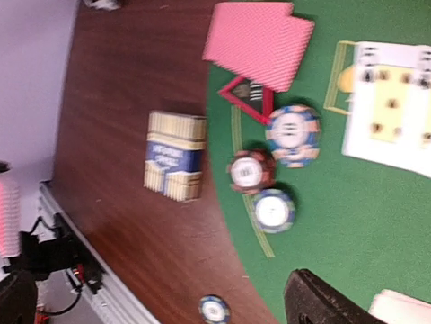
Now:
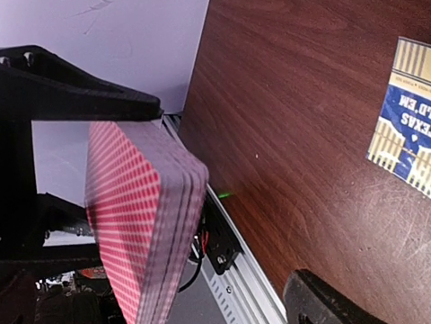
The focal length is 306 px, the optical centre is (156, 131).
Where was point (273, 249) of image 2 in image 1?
[121, 263]
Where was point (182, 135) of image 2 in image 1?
[56, 196]
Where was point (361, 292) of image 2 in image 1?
[174, 274]
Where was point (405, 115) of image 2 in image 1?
[157, 156]
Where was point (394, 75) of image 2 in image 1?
[149, 134]
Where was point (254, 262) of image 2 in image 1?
[114, 276]
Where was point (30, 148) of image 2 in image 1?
out of view
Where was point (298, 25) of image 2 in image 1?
[110, 108]
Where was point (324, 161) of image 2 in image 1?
[133, 194]
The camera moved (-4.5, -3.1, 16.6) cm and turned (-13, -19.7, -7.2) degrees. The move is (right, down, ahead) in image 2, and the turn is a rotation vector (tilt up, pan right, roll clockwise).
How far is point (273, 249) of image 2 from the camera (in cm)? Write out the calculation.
Same point in image 1: (121, 263)
Lens distortion: too large to triangulate
Depth: about 30.8 cm
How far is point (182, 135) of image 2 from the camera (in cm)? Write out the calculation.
Same point in image 1: (56, 196)
Lens distortion: too large to triangulate
Depth: about 53.3 cm
